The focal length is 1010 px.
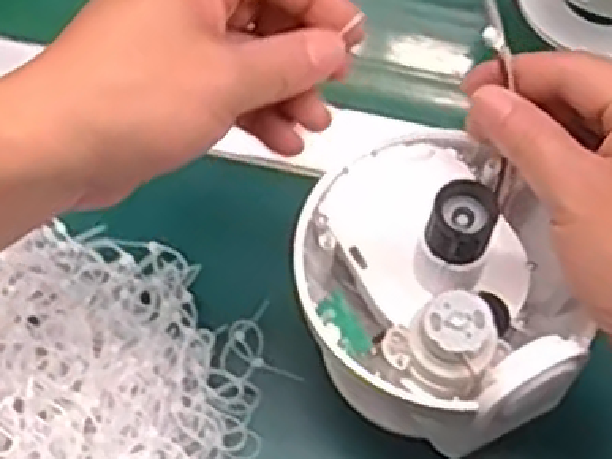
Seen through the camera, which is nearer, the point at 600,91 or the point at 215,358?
the point at 600,91

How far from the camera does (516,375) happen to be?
348 mm

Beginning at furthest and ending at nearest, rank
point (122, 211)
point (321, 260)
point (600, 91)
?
point (122, 211) > point (321, 260) > point (600, 91)

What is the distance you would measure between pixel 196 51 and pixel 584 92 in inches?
5.51

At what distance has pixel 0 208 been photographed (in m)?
0.333

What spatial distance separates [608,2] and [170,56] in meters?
0.254

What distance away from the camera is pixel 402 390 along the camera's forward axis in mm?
365

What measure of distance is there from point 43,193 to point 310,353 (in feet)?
0.522

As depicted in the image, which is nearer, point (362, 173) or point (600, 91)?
point (600, 91)

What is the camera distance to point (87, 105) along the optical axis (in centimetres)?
32.0

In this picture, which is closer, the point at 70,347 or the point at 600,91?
the point at 600,91

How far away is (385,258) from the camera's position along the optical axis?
39.8 centimetres

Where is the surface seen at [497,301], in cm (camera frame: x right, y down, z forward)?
(7.3, 2.7, 38.6)

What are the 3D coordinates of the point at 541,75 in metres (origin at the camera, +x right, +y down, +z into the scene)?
(0.088, -0.058, 0.375)

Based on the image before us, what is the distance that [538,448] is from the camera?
1.381 ft

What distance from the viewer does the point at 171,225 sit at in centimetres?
47.6

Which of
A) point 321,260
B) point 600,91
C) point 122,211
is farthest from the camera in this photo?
point 122,211

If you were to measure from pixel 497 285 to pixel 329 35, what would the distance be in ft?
0.380

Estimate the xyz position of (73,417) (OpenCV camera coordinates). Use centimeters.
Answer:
(-9.2, 7.4, 40.0)

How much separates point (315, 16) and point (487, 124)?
7.8 cm

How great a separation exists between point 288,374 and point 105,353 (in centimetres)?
8.1

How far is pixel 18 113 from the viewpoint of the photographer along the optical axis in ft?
1.048

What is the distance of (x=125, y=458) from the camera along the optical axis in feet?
1.302
